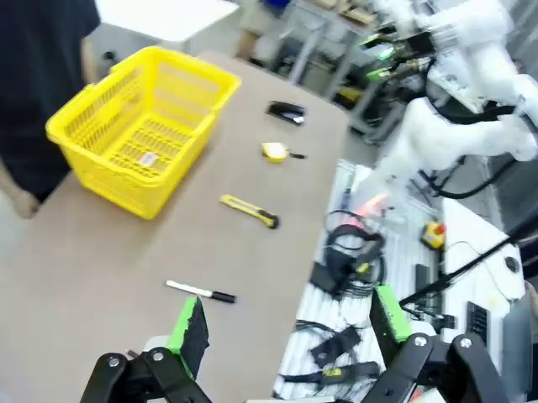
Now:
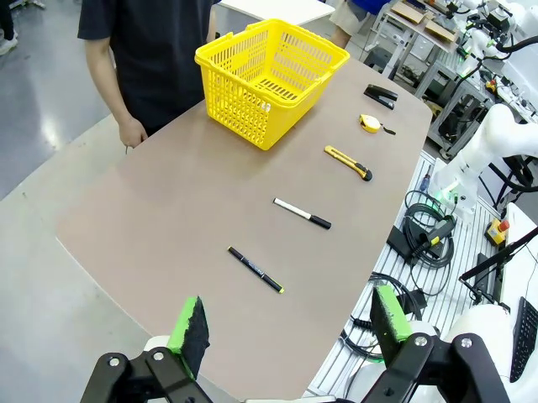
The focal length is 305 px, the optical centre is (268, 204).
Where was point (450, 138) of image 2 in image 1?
[373, 123]
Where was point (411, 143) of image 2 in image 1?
[324, 165]
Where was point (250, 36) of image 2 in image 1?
[117, 80]
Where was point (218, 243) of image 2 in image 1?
[116, 344]
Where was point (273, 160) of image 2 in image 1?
[162, 227]
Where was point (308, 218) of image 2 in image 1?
[208, 296]
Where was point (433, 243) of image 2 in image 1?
[361, 271]
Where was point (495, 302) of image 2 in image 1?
[440, 316]
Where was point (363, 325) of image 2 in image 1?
[295, 380]
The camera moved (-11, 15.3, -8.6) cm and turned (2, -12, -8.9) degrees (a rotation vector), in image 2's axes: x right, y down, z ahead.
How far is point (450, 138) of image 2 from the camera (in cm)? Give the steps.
Match in image 1: (373, 123)
Lens distortion: too large to triangulate
Depth ≈ 232.5 cm
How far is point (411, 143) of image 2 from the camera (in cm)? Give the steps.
Match in image 1: (324, 165)
Lens distortion: too large to triangulate
Depth ≈ 89.8 cm
